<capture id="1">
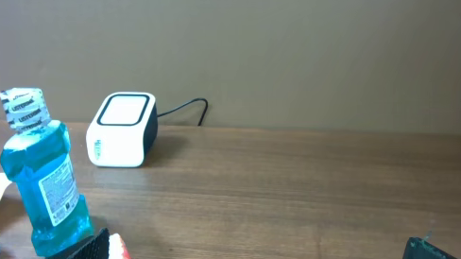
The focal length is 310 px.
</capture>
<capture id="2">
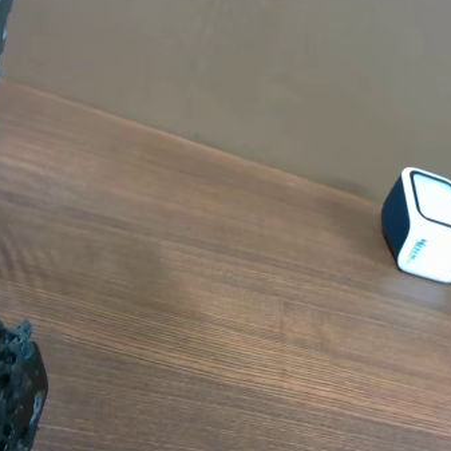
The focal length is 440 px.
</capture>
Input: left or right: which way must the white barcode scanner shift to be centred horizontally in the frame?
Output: left
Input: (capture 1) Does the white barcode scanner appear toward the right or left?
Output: left
